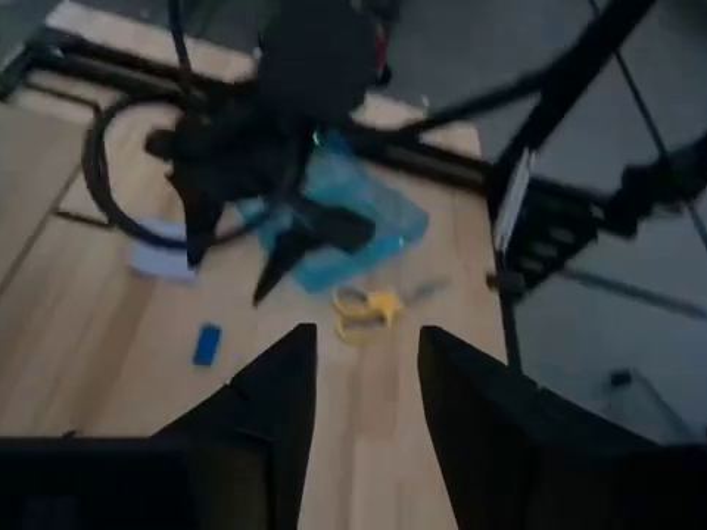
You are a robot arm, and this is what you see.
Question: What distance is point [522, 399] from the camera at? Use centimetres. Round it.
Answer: ~7 centimetres

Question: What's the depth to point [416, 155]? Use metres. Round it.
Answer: ~0.80 metres

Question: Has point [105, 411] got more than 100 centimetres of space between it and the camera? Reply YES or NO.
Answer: NO

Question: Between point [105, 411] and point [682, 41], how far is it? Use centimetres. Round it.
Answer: ~518 centimetres

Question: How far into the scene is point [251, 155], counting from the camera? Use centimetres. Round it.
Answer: ~29 centimetres

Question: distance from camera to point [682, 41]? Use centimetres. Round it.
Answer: ~414 centimetres

